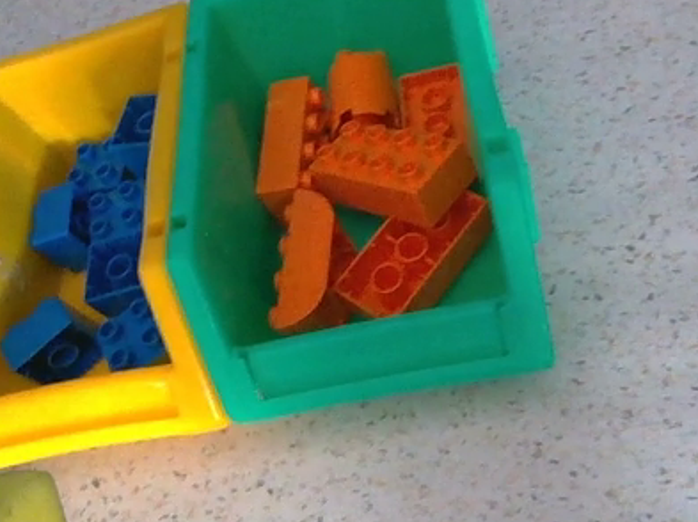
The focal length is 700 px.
Input: Tell me which of the surface at (38, 254) and the orange bricks seen at (377, 181) is more distant from the lens.
Output: Ranking the surface at (38, 254) and the orange bricks seen at (377, 181) by depth, the farther comes out as the surface at (38, 254).
Input: The green bin seen at (377, 359) is how far from the camera?
Output: The camera is separated from the green bin seen at (377, 359) by 23.9 centimeters.
Input: how far apart the green bin seen at (377, 359) and the surface at (510, 192)
Output: Measured point to point, the green bin seen at (377, 359) and the surface at (510, 192) are 7.3 centimeters apart.
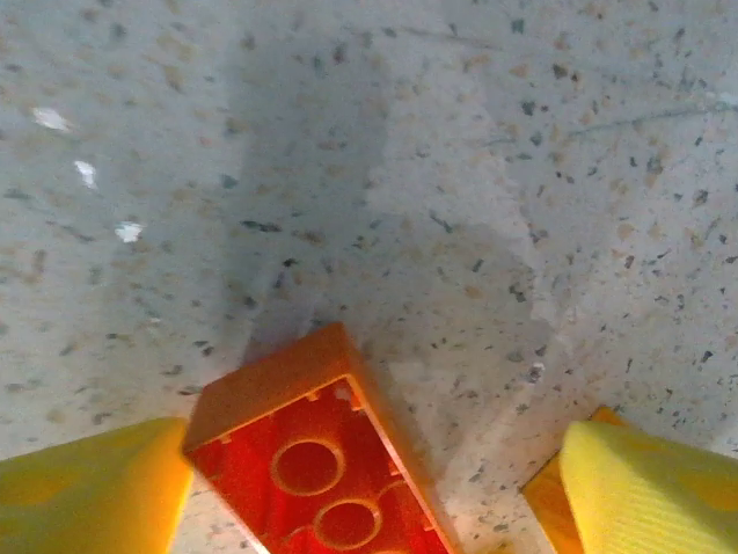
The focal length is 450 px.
Input: The orange-red brick seen at (312, 463) is how far from the camera?
Output: The camera is separated from the orange-red brick seen at (312, 463) by 8.4 centimeters.
Input: how far apart the orange-red brick seen at (312, 463) and the surface at (145, 285)
Output: Measured point to point, the orange-red brick seen at (312, 463) and the surface at (145, 285) are 4.6 centimeters apart.
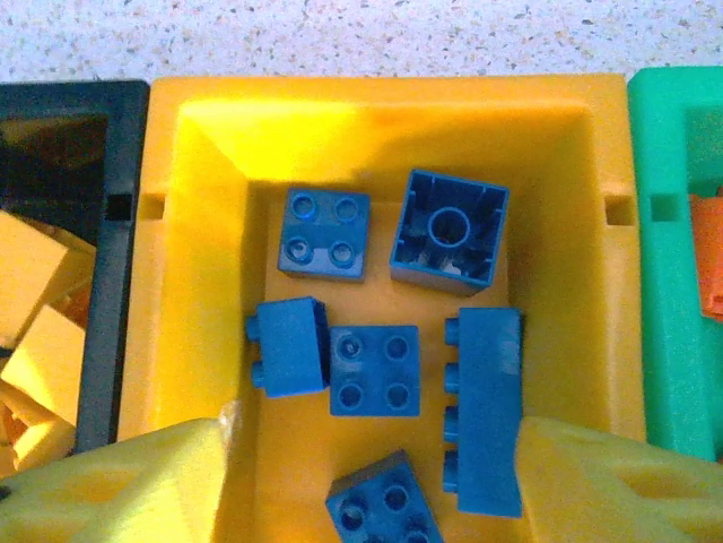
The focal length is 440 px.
Input: The surface at (208, 292) is how far from the camera?
Output: The camera is separated from the surface at (208, 292) by 12.7 centimeters.
Input: how far apart the black bin seen at (113, 204) and the green bin seen at (667, 339)
Output: Measured point to point, the black bin seen at (113, 204) and the green bin seen at (667, 339) are 13.5 centimeters apart.
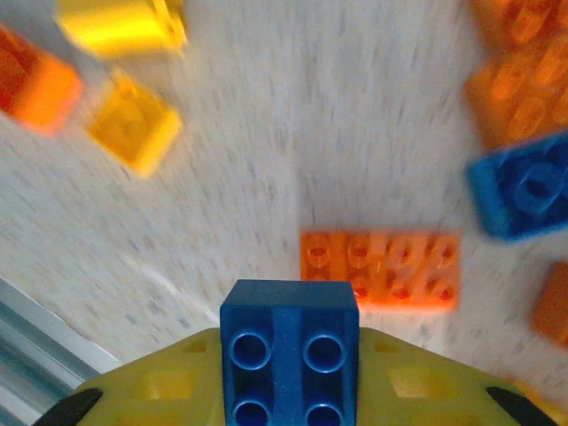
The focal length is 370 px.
Input: The blue brick seen at (290, 354) is how far from the camera?
Output: The camera is separated from the blue brick seen at (290, 354) by 8.0 centimeters.
Input: how far apart the blue brick seen at (290, 354) and the surface at (308, 178)
Output: Measured point to point, the blue brick seen at (290, 354) and the surface at (308, 178) are 9.3 centimeters apart.
